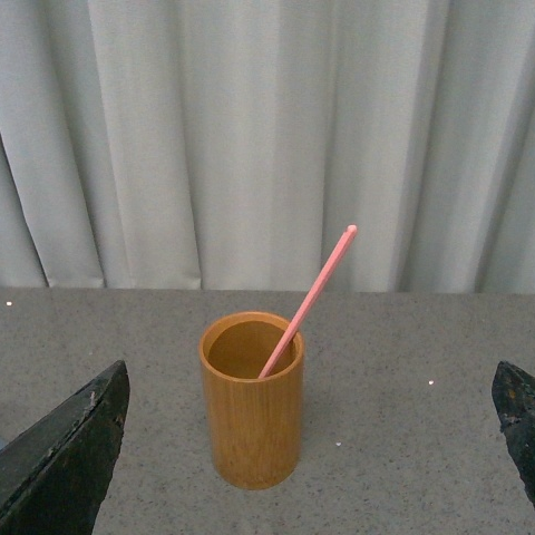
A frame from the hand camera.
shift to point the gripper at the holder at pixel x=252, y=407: left 18 millimetres, down 179 millimetres
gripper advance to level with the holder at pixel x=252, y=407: 157 millimetres
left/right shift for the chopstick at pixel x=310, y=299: right 26 millimetres
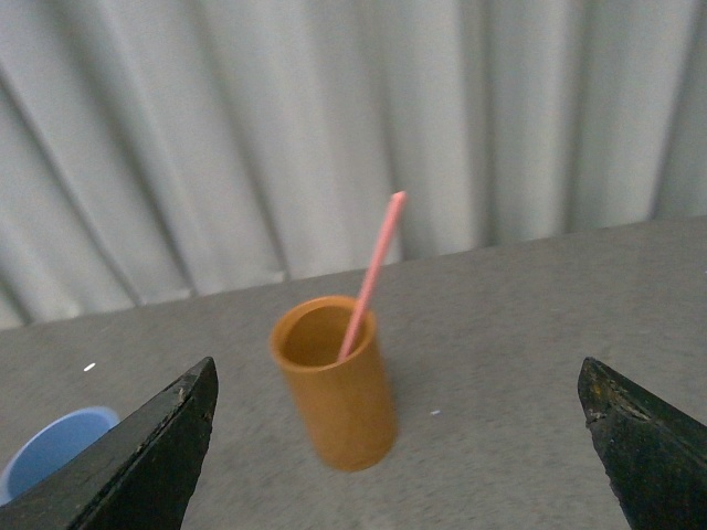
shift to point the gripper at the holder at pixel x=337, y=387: left 20 millimetres, down 161 millimetres
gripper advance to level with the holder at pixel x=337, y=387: 156 millimetres
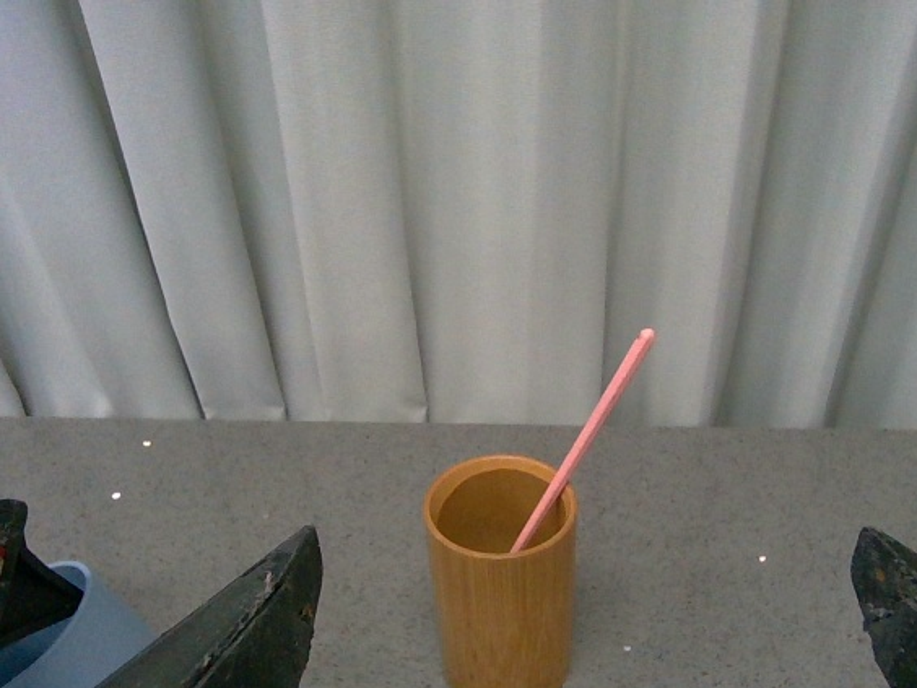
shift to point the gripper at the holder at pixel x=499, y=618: left 19 millimetres, down 196 millimetres
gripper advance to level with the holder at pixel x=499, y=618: 156 millimetres
